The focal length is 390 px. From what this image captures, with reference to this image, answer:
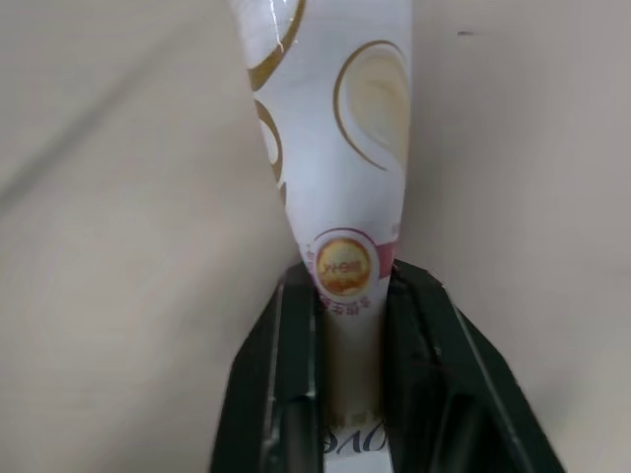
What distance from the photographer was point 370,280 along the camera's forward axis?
2.67 inches

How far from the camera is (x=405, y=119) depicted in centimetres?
6.8

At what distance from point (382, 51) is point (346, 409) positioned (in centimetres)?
6.5

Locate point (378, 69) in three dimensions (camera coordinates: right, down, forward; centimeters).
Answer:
(1.1, -2.7, 6.3)

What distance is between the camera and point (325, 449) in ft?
0.251

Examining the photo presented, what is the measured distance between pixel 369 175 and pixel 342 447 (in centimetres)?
5.4

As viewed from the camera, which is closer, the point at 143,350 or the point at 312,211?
the point at 312,211

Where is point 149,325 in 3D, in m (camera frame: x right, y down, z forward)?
(-0.040, 0.022, 0.096)

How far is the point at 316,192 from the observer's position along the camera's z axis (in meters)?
0.065

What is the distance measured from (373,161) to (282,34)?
0.082ft

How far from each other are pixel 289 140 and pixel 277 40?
16 millimetres

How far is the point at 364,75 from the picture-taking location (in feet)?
0.204

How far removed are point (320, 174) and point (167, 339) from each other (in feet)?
0.197

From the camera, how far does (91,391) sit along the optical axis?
0.095 metres

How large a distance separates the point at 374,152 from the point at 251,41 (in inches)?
1.07

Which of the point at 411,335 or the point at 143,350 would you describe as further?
the point at 143,350

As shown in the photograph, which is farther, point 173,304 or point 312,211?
point 173,304

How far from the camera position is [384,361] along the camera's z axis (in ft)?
0.239

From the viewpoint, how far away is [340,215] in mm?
65

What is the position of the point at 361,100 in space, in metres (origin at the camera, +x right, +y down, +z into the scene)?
(0.008, -0.022, 0.062)

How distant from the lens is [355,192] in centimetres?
6.4
